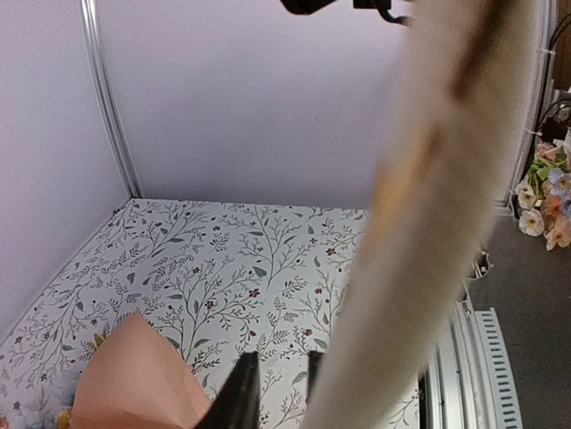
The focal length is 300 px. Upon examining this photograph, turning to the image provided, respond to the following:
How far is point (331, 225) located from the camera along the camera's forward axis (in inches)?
24.40

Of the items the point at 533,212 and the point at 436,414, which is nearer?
the point at 436,414

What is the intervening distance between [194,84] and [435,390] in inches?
28.49

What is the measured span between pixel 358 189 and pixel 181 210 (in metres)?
0.426

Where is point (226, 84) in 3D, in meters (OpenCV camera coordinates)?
(-0.124, -0.275, 0.620)

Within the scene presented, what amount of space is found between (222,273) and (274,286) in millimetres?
100

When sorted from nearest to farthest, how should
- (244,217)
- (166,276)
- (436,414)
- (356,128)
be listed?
1. (436,414)
2. (166,276)
3. (356,128)
4. (244,217)

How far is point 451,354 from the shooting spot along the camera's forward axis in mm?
345

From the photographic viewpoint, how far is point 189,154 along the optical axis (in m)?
0.736

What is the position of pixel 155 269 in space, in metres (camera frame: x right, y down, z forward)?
(-0.245, 0.114, 0.545)

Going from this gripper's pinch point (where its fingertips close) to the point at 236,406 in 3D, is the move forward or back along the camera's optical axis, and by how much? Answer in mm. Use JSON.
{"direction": "back", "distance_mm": 31}

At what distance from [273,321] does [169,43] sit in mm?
611

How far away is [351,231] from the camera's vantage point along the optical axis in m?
0.597

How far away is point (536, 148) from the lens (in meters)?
0.532

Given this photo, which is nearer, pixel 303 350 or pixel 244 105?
pixel 303 350

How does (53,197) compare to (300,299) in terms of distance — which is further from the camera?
(53,197)

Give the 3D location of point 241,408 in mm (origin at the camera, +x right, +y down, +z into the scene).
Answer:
(-10, 47, 62)

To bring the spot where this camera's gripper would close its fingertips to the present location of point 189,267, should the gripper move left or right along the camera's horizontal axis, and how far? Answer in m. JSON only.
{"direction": "left", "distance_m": 0.174}

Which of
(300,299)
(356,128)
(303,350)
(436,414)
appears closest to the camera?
(436,414)

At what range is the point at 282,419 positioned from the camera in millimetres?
303

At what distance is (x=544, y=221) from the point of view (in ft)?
1.607

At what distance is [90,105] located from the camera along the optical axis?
634mm

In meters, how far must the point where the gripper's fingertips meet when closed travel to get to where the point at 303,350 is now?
0.327

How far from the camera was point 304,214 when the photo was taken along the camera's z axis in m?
0.662

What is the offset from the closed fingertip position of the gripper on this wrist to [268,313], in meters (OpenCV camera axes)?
(-0.023, 0.105, 0.353)

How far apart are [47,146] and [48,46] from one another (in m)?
0.228

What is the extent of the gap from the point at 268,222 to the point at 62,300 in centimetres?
46.3
